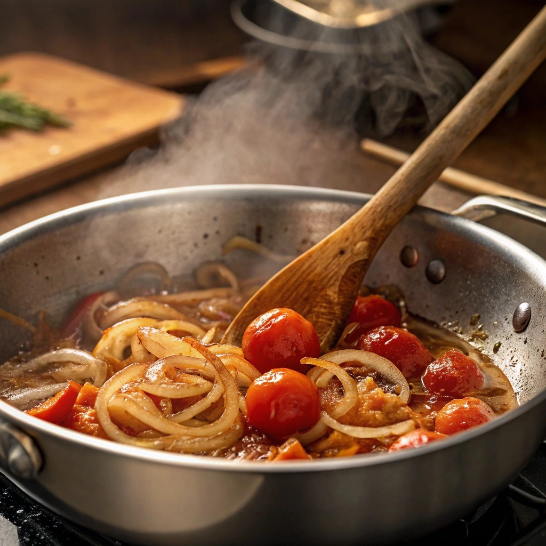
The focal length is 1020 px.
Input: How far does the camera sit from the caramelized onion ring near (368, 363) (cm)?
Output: About 41.4 cm.
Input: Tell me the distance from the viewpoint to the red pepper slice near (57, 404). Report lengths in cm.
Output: The camera is 38.9 cm from the red pepper slice near (57, 404).
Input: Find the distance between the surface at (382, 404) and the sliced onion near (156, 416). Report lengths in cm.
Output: Roughly 8.5 cm.
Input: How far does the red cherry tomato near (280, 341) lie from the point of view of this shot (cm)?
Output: Its depth is about 40.5 cm.
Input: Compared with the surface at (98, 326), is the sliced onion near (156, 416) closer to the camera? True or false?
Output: True
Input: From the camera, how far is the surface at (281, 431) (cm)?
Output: About 37.4 cm from the camera.
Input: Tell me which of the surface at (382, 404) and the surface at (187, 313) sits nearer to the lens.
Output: I'd say the surface at (382, 404).
